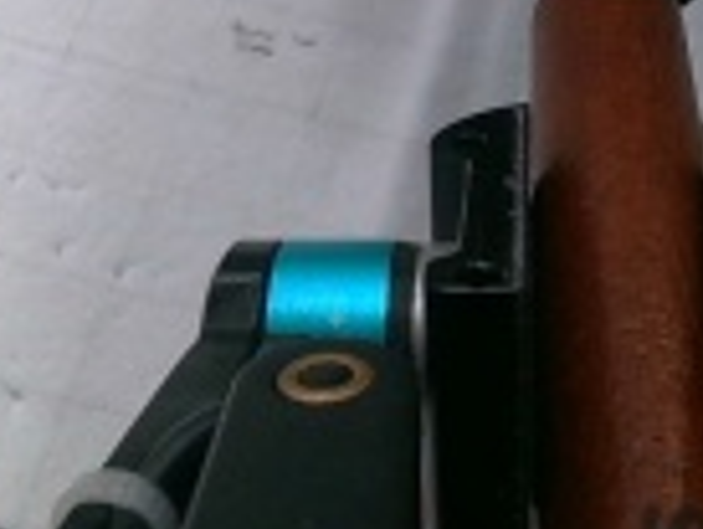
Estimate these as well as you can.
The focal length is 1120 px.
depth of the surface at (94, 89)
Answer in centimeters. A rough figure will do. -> approx. 21 cm
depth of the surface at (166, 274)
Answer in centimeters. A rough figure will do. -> approx. 20 cm
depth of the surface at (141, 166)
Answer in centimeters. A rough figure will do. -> approx. 20 cm
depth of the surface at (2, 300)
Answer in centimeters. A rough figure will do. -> approx. 20 cm
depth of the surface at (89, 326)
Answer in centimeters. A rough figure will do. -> approx. 20 cm
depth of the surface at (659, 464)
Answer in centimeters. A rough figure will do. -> approx. 8 cm
